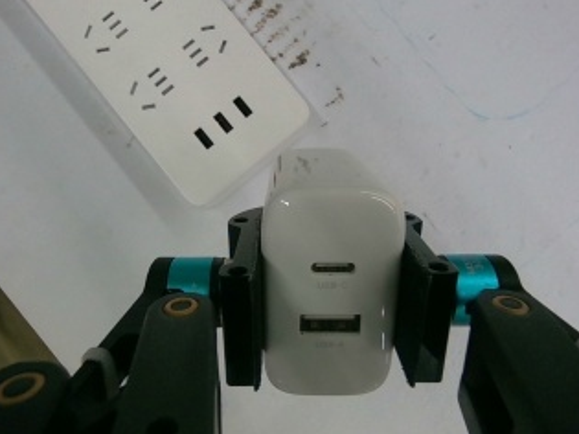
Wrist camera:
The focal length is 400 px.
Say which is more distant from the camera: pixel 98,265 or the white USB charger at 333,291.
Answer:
Pixel 98,265
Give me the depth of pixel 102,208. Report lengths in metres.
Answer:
Approximately 0.248 metres
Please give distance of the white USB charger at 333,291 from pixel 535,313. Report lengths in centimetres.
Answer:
Approximately 3.7 centimetres
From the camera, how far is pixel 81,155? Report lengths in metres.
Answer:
Approximately 0.248 metres
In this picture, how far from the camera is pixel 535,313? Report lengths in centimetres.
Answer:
Approximately 6.9 centimetres
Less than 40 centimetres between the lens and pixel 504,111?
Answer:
Yes
